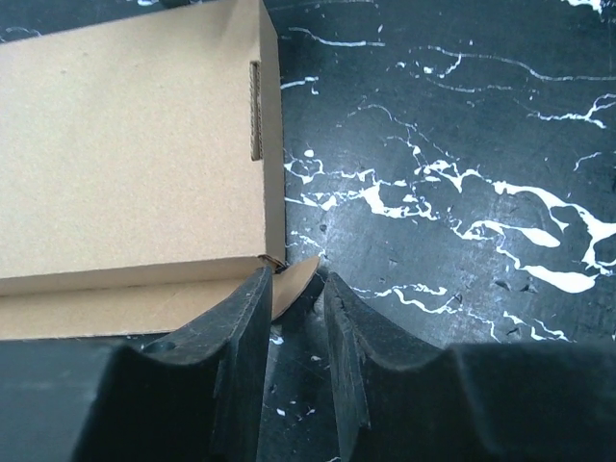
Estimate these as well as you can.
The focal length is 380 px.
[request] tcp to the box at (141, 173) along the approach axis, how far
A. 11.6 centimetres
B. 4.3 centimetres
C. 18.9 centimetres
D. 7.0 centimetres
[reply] B
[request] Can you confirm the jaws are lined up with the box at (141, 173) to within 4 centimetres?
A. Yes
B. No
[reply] B
